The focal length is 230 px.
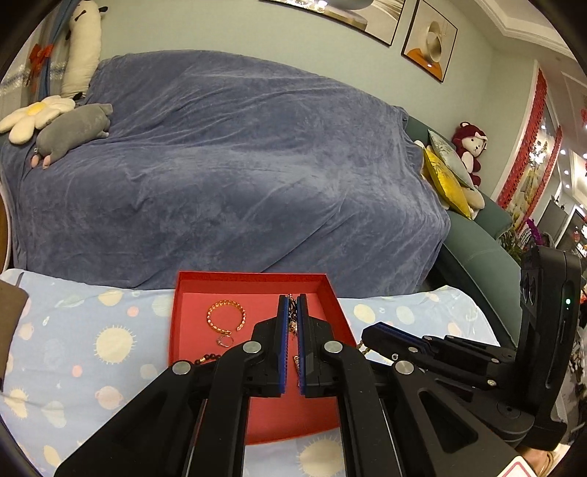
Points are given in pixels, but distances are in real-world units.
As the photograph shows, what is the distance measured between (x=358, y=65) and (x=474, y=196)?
4.172 ft

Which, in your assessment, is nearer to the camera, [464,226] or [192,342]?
[192,342]

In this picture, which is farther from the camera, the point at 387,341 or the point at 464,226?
the point at 464,226

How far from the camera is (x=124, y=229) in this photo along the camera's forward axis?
61.4 cm

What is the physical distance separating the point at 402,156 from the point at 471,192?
70.2 cm

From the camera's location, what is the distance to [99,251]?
2.001 ft

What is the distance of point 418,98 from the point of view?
4.328ft

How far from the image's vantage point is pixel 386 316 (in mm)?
412

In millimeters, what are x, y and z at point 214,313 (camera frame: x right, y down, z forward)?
(-122, 101, 321)

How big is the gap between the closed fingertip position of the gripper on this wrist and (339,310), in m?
0.221

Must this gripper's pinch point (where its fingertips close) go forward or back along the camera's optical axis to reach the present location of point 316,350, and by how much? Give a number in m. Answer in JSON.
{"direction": "back", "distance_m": 0.047}

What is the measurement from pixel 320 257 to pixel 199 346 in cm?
62.7

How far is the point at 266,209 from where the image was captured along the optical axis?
0.725 m

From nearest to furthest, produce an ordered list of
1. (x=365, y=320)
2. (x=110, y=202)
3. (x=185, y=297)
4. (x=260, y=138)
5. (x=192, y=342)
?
(x=192, y=342) < (x=185, y=297) < (x=365, y=320) < (x=110, y=202) < (x=260, y=138)

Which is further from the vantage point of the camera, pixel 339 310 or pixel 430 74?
pixel 430 74

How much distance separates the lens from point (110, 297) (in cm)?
26.3

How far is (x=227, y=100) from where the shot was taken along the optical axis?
858 millimetres

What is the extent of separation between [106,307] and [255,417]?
0.268 metres

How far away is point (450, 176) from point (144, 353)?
1.612 meters

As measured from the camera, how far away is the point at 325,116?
1.058 m

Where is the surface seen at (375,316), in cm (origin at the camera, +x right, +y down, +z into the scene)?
(15.6, 13.4, 40.7)

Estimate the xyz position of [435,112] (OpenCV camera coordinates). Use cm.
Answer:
(118.7, -114.0, 140.1)

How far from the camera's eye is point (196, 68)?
838 mm

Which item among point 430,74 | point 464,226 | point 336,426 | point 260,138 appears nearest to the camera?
point 336,426

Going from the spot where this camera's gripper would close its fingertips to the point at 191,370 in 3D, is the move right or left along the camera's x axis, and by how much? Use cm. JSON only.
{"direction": "left", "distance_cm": 3.6}

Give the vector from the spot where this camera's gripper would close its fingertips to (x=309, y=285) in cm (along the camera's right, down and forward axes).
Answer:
(2.6, 3.2, 25.9)

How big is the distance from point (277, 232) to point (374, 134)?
0.911m
